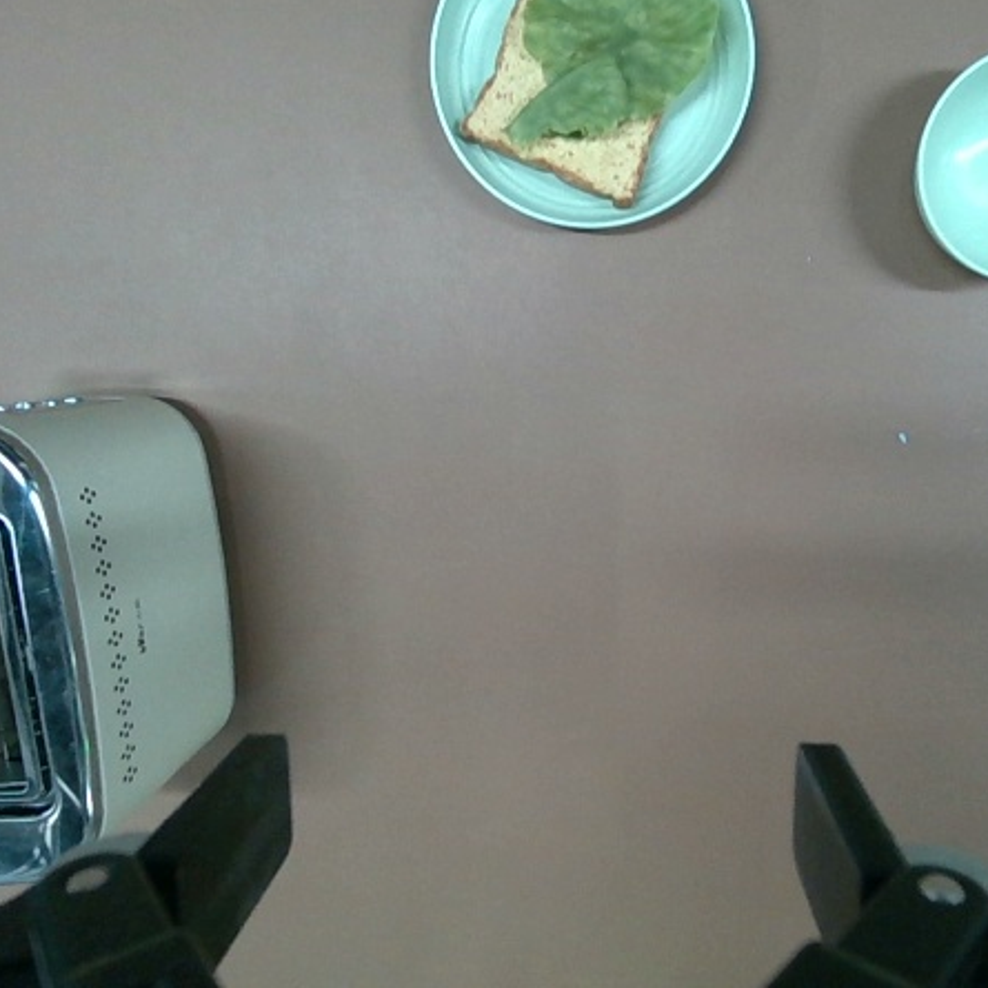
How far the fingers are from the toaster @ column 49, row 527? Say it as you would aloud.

fifteen inches

